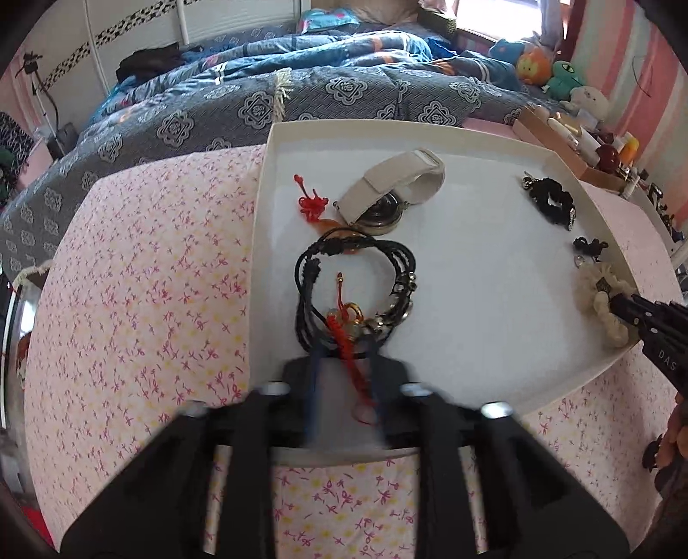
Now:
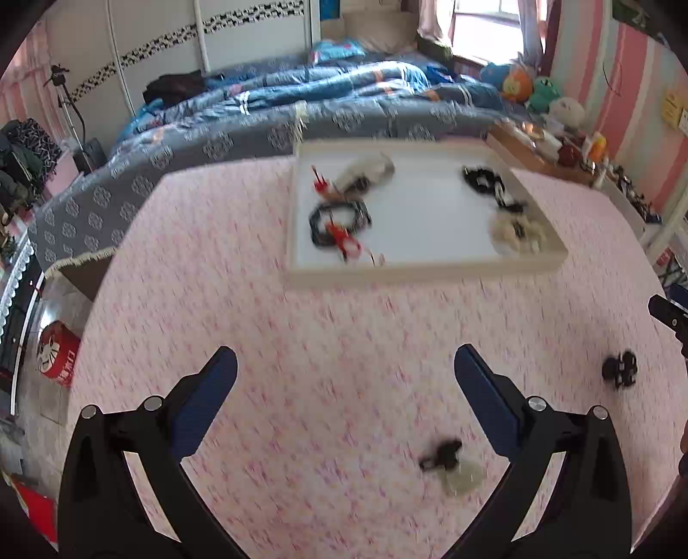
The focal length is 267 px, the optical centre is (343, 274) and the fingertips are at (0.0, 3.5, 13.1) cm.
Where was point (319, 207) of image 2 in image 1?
[313, 250]
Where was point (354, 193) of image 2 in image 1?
[374, 222]
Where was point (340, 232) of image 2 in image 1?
[353, 348]
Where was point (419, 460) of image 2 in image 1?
out of view
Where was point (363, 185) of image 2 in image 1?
[391, 204]
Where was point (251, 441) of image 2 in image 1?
out of view
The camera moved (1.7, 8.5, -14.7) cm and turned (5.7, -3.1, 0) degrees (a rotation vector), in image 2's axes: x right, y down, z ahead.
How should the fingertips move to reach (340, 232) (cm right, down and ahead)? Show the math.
In image 1: (353, 348)
Lens distortion: small
Without the rotation = (353, 348) rotated by (-5.7, 3.1, 0) degrees = (368, 378)
Disparity in y = 378 − 232 = 146 px
Pixels from centre = 378 − 274 = 104 px
Depth = (focal length × move down − pixels from centre × move ahead) ÷ disparity = (267 × 8.5 − 104 × (-14.7)) ÷ 146 = (2269.5 − (-1528.8)) ÷ 146 = 3798.3 ÷ 146 = 26.0 cm
Right of the camera = (x − centre x) × depth ÷ focal length = (340 − 343) × 26.0 ÷ 267 = -0.3 cm
Down from the camera = (y − centre y) × depth ÷ focal length = (232 − 274) × 26.0 ÷ 267 = -4.1 cm
From the fingertips = (right, down, depth) − fingertips = (-0.3, -4.1, 26.0) − (0.0, 3.5, 13.1) = (-0.3, -7.6, 12.9) cm
Between the fingers? no
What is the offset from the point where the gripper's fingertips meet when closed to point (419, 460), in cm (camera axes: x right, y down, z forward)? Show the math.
In image 1: out of view, so can't triangulate
Depth ≈ 16.0 cm
Right of the camera ≈ 5.7 cm
Down from the camera ≈ 14.1 cm
From the fingertips = (right, down, depth) − fingertips = (5.7, 14.1, 16.0) − (0.0, 3.5, 13.1) = (5.7, 10.6, 2.9) cm
Between the fingers? no
